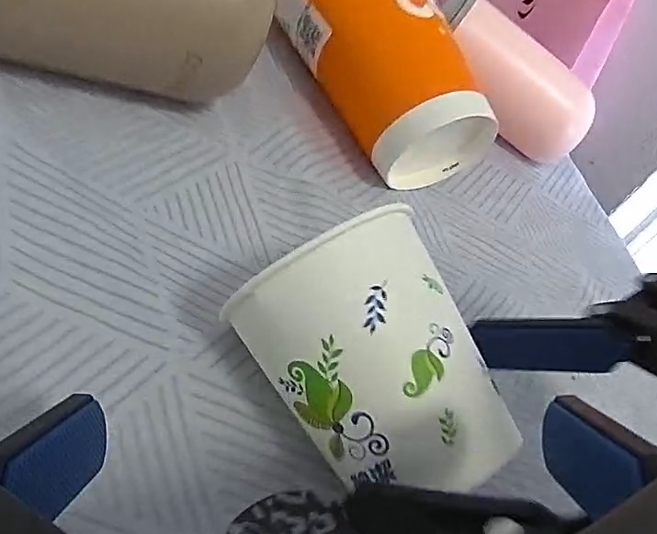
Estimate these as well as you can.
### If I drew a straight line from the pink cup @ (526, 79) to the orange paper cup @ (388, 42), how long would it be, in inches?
Close to 4.8 inches.

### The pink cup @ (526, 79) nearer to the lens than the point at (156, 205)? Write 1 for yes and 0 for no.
0

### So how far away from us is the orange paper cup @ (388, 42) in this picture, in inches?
About 11.6 inches.

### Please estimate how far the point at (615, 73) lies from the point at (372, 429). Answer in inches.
Roughly 35.7 inches in a straight line.

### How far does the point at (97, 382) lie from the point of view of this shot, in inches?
Roughly 7.6 inches from the viewpoint.

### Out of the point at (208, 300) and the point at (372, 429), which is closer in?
The point at (372, 429) is closer to the camera.

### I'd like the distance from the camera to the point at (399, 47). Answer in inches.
Estimated at 11.6 inches.

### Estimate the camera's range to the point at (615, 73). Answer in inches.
About 36.2 inches.

